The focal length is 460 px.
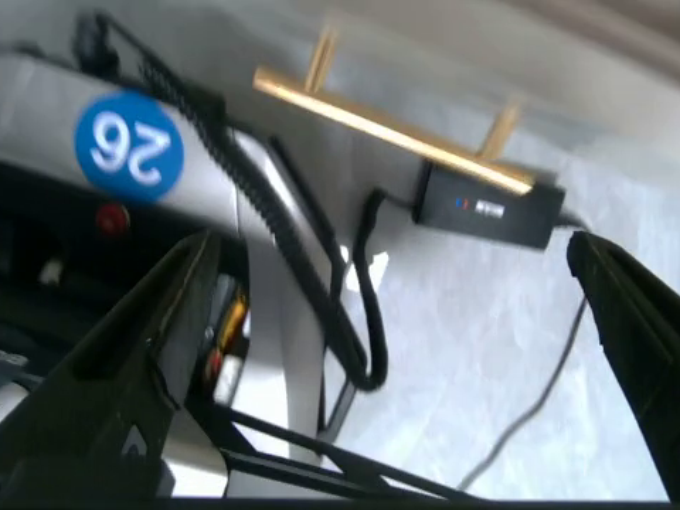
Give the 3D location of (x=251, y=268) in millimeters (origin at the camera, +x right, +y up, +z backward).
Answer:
(-81, -12, -435)

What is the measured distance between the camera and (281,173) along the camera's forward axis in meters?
0.422

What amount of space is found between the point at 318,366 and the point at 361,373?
0.157 ft

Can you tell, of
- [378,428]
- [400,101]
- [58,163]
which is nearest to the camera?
[58,163]

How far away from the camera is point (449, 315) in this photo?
0.738 meters

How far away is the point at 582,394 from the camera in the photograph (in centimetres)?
79.3

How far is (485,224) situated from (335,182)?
219mm

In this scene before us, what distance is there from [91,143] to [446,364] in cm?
61.6

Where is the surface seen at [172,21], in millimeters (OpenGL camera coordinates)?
(-206, 288, -578)

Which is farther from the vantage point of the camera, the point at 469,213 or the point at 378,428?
the point at 378,428

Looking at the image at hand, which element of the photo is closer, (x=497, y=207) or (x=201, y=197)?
(x=201, y=197)

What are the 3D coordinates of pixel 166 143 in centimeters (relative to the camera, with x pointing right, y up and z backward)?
(-14.2, 9.2, -38.8)

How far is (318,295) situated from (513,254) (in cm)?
37.4

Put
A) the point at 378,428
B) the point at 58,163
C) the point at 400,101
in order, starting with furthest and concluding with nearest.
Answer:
1. the point at 378,428
2. the point at 400,101
3. the point at 58,163

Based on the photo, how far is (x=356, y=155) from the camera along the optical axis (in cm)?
63.6

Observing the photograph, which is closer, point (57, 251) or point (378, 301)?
point (57, 251)

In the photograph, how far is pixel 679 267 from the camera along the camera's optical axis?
0.723 meters

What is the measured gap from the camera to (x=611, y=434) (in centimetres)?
83.2

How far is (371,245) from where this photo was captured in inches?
27.19

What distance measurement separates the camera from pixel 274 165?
418 millimetres

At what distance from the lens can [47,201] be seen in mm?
416

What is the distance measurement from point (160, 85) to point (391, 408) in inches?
25.82

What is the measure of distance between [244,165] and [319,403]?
26.8cm
